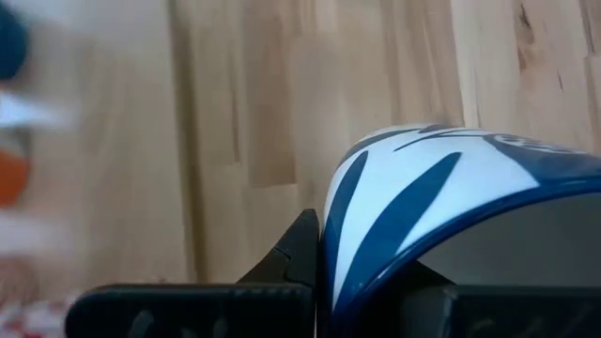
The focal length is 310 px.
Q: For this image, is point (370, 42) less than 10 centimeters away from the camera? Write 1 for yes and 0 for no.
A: 0
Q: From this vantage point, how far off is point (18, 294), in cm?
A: 20.9 centimeters
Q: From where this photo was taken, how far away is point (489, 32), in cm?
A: 23.0 centimeters
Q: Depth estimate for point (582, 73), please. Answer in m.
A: 0.222 meters
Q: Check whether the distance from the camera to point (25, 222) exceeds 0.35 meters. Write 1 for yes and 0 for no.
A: 0
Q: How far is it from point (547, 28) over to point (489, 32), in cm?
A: 4.1 centimeters
